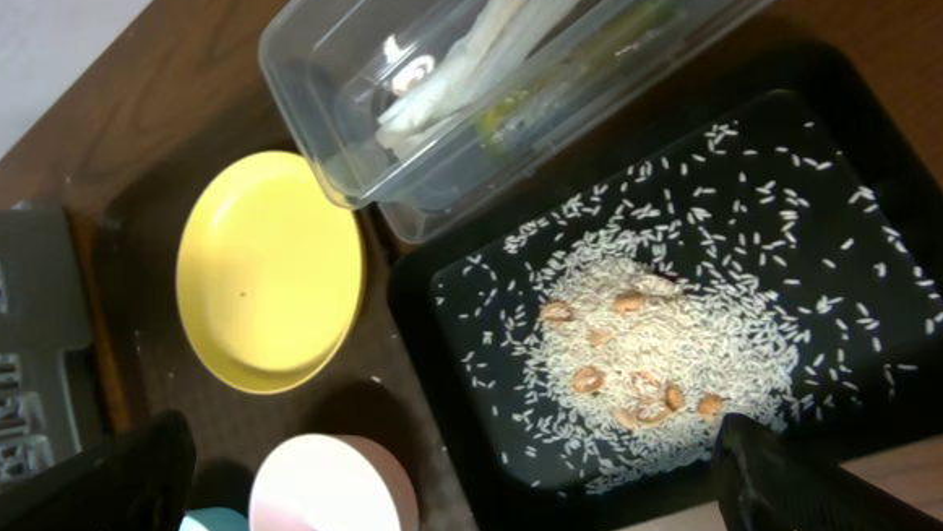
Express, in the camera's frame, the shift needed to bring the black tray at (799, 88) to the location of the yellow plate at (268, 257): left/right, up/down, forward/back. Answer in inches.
left 12.9 inches, down 3.4 inches, forward 5.8 inches
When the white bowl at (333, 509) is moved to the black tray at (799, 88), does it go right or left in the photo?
right
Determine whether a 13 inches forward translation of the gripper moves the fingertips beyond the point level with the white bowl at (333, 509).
yes
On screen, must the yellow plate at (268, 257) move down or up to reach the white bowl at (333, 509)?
down
